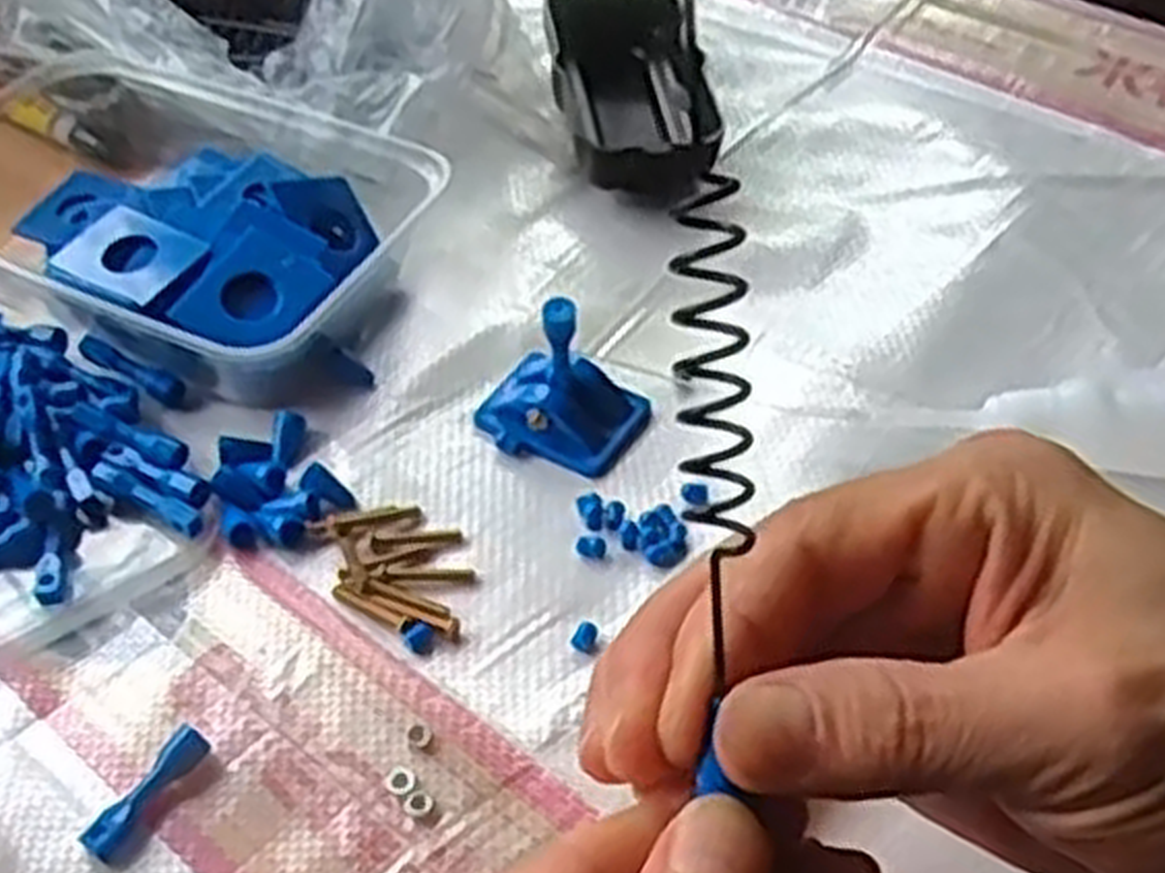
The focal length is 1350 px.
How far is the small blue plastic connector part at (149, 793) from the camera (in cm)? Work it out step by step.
Opposite edges: (206, 738), (93, 860)
True size ≈ 4.0 cm
Apparent size = √((206 − 93)² + (860 − 738)²) = 166 px
Distance from the camera = focal length × true size / apparent size = 1350 × 4.0 / 166 = 32.5 cm
